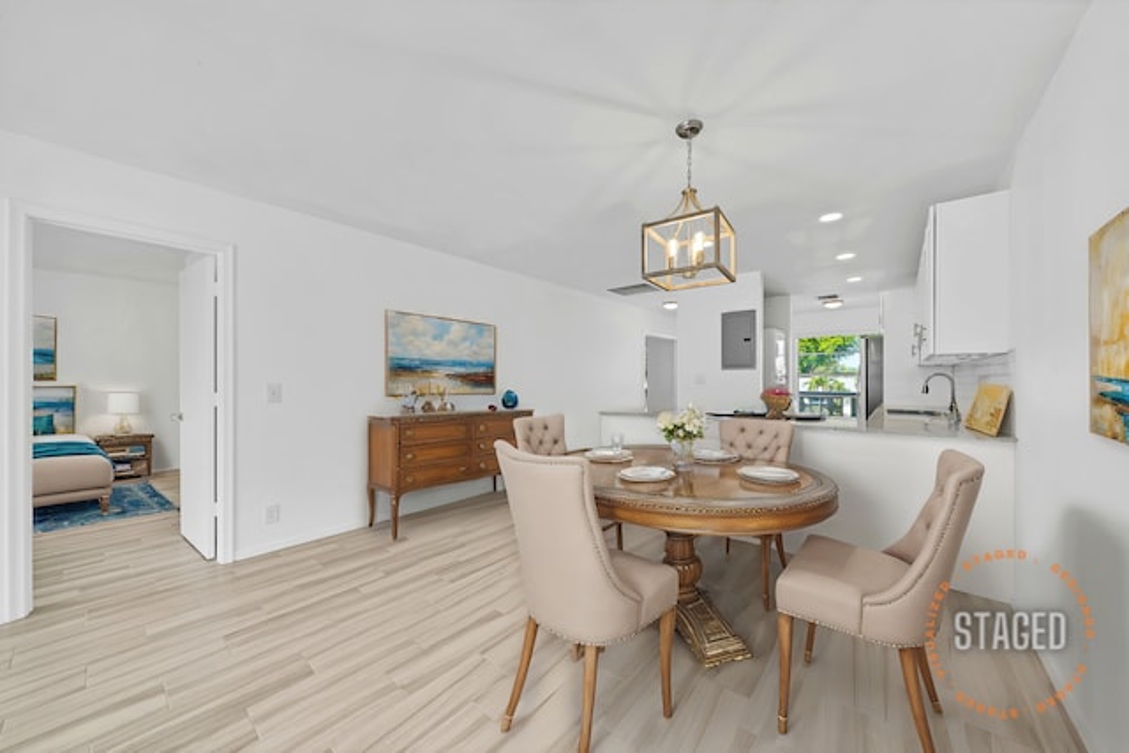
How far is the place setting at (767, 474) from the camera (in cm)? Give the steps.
Opposite edges: (736, 472), (799, 478)
Physical size ≈ 28.5 cm
Size in the image = √((799 - 736)² + (478 - 472)²) = 63 px
Focal length ≈ 450 px
Distance = focal length × physical size / size in the image = 450 × 28.5 / 63 = 203.6 cm
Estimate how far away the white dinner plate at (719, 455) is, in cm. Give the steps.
Opposite edges: (692, 456), (738, 456)
Physical size ≈ 25.9 cm
Size in the image = 738 - 692 = 46 px
Distance = focal length × physical size / size in the image = 450 × 25.9 / 46 = 253.4 cm
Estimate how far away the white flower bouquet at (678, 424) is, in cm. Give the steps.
Opposite edges: (657, 423), (705, 423)
Physical size ≈ 24.7 cm
Size in the image = 705 - 657 = 48 px
Distance = focal length × physical size / size in the image = 450 × 24.7 / 48 = 231.6 cm
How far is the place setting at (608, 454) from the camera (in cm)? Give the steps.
Opposite edges: (584, 455), (632, 455)
Physical size ≈ 27.4 cm
Size in the image = 632 - 584 = 48 px
Distance = focal length × physical size / size in the image = 450 × 27.4 / 48 = 256.9 cm
